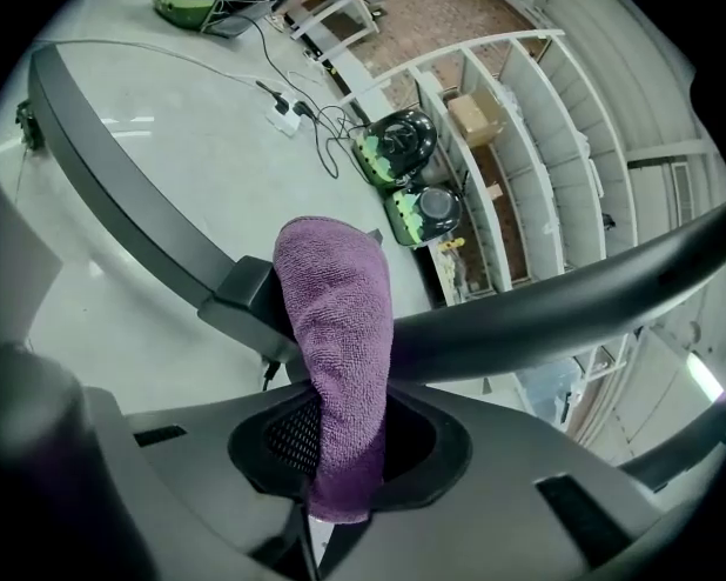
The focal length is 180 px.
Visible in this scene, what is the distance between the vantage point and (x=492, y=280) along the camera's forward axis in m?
1.54

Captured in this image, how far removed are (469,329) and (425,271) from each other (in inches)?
63.73

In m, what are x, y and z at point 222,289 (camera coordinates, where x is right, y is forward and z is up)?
(-0.079, 0.084, 0.000)

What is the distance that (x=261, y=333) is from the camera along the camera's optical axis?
98mm

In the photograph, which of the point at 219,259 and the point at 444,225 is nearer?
the point at 219,259

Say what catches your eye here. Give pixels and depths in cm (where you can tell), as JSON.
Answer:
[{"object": "purple cloth", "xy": [334, 329], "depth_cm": 8.4}, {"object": "base bar", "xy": [113, 164]}]

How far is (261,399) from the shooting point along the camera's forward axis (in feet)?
0.22

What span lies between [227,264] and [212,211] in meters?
0.18

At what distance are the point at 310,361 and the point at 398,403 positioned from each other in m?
0.05

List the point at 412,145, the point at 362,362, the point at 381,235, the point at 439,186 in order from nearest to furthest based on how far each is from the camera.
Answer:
the point at 362,362 < the point at 381,235 < the point at 412,145 < the point at 439,186

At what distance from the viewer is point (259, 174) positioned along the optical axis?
267 mm

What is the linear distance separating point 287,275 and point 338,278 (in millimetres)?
30

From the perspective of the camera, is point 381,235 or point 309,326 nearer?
point 309,326

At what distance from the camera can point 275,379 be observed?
0.688ft

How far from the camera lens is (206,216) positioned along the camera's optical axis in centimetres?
17.7

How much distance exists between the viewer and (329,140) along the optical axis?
0.58 meters

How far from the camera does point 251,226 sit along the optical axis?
9.44 inches

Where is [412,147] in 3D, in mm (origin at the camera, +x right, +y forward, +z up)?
(232, 667, 648)
